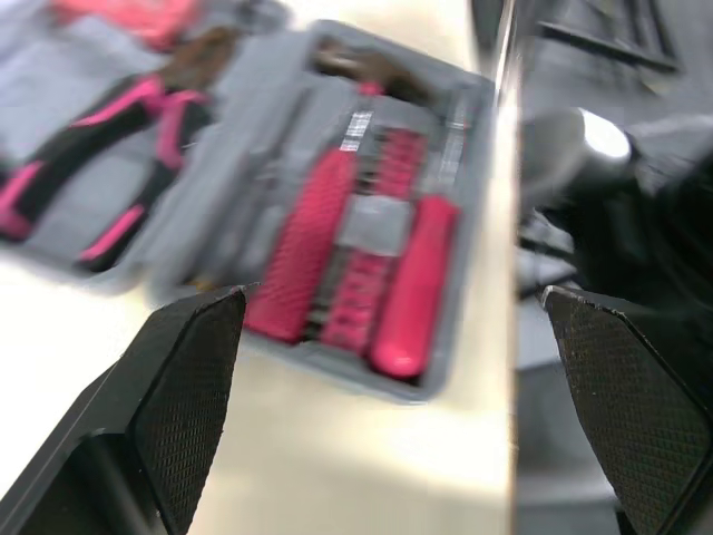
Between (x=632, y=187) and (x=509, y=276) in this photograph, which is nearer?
(x=509, y=276)

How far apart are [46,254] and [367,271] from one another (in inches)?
4.96

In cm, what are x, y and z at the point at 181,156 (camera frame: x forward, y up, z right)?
(19.6, 4.7, -8.0)

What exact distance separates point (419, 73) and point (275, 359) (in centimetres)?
18.7

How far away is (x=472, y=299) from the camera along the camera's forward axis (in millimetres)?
207

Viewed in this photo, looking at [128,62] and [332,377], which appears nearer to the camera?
[332,377]

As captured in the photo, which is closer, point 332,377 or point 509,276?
point 332,377

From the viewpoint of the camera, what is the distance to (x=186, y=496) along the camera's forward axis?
6.9 cm

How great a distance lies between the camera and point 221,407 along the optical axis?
8.5 cm

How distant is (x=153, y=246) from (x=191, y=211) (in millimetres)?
21

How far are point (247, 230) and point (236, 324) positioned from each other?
0.342 feet

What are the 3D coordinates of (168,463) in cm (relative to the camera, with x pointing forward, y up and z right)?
(6.3, -2.9, -2.8)

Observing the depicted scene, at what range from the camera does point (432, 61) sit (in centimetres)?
25.9

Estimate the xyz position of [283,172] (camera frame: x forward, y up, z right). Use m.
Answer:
(0.210, 0.043, -0.036)

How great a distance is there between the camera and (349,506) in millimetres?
154

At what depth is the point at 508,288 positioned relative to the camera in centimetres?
21.5

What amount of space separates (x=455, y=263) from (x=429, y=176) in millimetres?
51

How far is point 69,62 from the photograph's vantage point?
21.0 centimetres

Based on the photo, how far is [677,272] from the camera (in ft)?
0.83

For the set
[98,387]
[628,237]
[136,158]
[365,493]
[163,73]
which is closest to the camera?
[98,387]

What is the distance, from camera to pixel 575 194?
0.35m

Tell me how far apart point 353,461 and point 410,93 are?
0.19 metres

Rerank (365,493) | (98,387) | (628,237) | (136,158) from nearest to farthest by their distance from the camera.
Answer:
(98,387)
(365,493)
(136,158)
(628,237)
